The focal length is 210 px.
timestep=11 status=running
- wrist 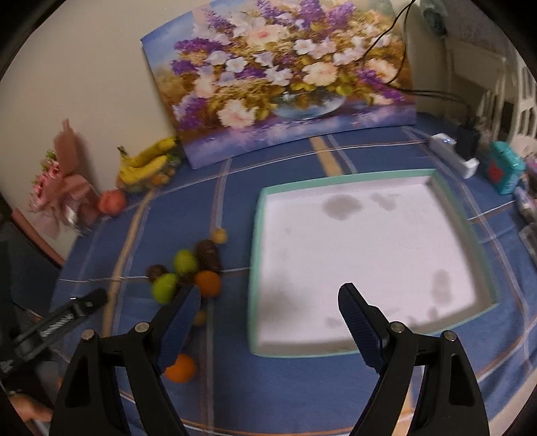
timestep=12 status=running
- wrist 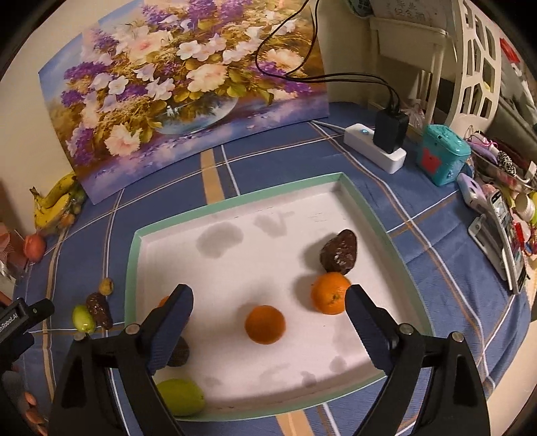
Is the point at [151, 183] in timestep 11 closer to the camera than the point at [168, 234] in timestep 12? nope
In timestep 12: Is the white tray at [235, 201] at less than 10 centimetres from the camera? nope
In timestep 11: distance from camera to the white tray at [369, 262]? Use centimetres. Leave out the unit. 22.0
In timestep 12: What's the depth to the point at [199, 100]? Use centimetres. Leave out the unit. 30.9
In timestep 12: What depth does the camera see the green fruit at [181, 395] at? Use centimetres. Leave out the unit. 12.0
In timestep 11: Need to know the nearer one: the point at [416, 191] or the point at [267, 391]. point at [267, 391]
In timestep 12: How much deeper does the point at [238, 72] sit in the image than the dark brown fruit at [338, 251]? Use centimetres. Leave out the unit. 11.0
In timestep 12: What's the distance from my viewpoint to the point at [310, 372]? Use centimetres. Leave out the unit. 15.1
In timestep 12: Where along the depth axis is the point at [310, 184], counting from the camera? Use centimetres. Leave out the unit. 25.1
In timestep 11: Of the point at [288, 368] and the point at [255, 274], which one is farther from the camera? point at [255, 274]
